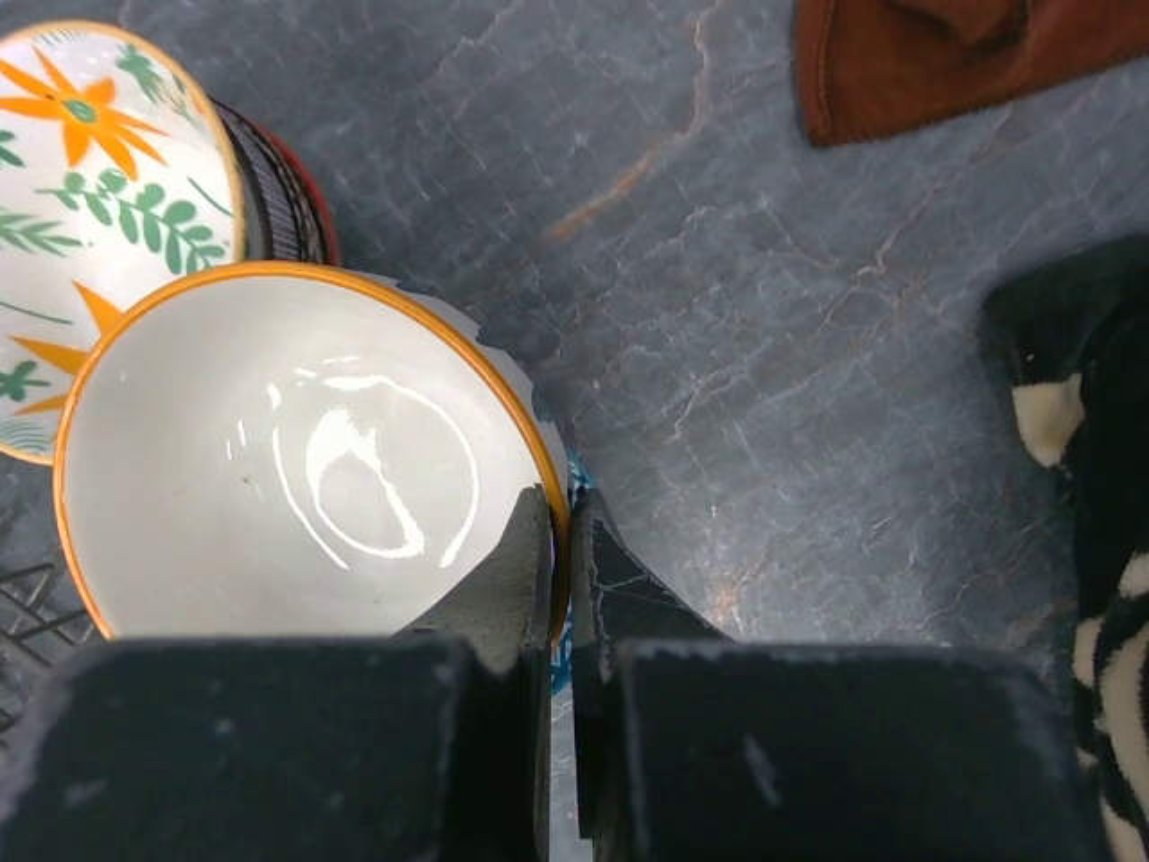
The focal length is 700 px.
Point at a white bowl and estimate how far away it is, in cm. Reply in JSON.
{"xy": [297, 449], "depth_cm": 17.7}
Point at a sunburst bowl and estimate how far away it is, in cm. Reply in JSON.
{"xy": [121, 198], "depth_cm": 23.5}
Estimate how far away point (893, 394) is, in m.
0.286
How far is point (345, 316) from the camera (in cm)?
15.3
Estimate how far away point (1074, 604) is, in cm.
28.7
